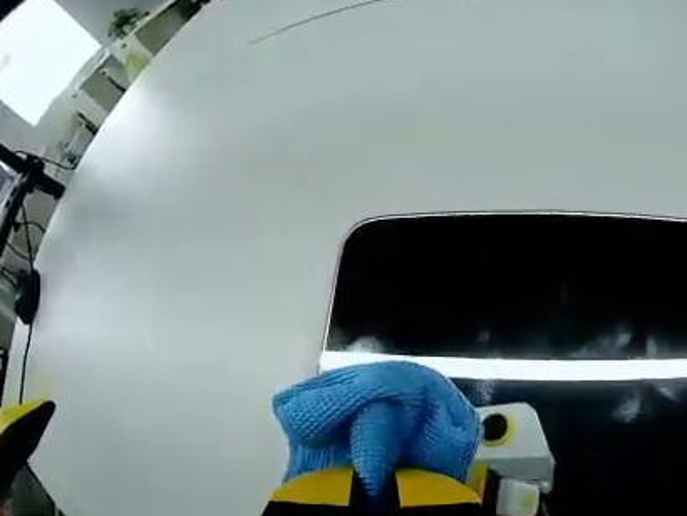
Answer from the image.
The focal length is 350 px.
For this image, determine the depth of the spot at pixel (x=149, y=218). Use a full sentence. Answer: The camera sees the spot at pixel (x=149, y=218) at a depth of 29 centimeters.
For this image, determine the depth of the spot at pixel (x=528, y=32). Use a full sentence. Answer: The camera sees the spot at pixel (x=528, y=32) at a depth of 22 centimeters.
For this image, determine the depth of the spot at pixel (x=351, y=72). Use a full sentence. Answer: The camera sees the spot at pixel (x=351, y=72) at a depth of 27 centimeters.
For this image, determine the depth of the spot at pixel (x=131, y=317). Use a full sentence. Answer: The camera sees the spot at pixel (x=131, y=317) at a depth of 24 centimeters.
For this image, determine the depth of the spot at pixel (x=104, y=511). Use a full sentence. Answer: The camera sees the spot at pixel (x=104, y=511) at a depth of 17 centimeters.
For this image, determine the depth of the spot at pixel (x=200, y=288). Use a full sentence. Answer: The camera sees the spot at pixel (x=200, y=288) at a depth of 22 centimeters.
